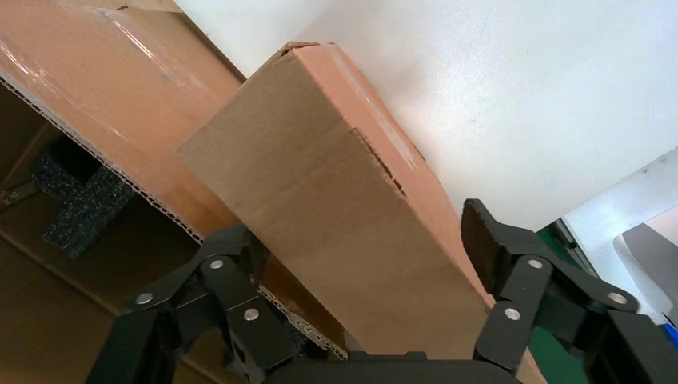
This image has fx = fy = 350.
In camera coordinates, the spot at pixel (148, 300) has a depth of 9.8 centimeters.
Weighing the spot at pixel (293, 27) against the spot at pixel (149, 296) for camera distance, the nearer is the spot at pixel (149, 296).
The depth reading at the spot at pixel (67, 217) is 26.5 centimeters.
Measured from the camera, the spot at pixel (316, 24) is 30.0 centimeters away.
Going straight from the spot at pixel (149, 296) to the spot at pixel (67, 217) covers 22.7 centimeters.
